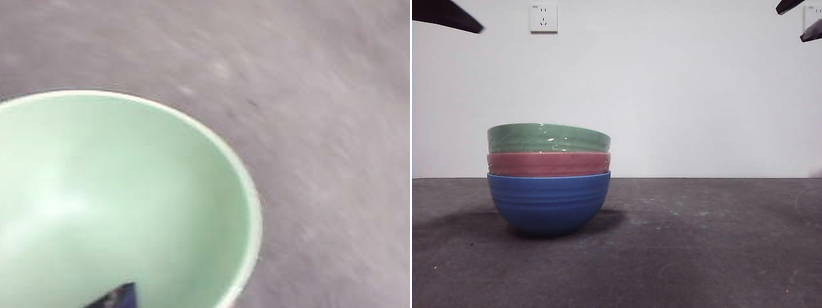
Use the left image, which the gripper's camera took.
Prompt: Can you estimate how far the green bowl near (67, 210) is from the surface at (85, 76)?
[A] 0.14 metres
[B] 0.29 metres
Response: A

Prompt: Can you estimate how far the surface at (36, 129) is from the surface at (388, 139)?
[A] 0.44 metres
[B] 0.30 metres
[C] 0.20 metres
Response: B

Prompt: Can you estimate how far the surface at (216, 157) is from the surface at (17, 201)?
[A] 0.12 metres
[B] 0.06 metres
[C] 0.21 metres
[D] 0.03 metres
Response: A

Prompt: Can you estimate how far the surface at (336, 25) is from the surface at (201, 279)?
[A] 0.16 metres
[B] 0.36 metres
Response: B

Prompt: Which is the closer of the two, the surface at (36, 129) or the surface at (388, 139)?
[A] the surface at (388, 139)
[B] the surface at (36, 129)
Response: B

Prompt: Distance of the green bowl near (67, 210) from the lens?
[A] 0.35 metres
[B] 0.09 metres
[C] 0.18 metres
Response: A

